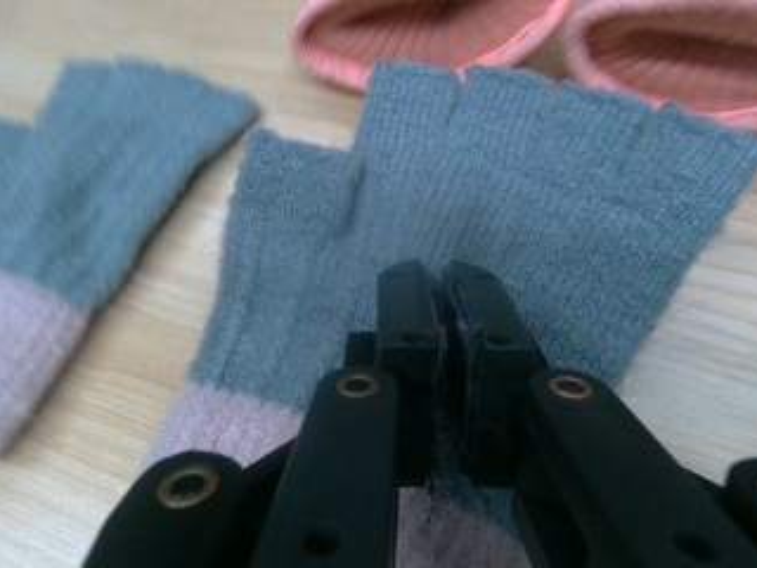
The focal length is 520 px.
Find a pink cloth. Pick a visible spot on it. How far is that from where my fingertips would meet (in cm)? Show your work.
Where the fingertips would meet: pixel (422, 323), depth ≈ 11.2 cm
Pink cloth: pixel (455, 34), depth ≈ 17.9 cm
Ahead = object depth - fingertip depth = 17.9 - 11.2 = 6.7 cm
Right of the fingertips ≈ 1.7 cm
Down from the fingertips ≈ -9.6 cm
Distance = sqrt(ahead^2 + right^2 + down^2) = sqrt(6.7^2 + 1.7^2 + (-9.6)^2) = 11.8 cm
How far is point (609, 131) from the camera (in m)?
0.101
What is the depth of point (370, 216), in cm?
10.8
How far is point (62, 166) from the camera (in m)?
0.186
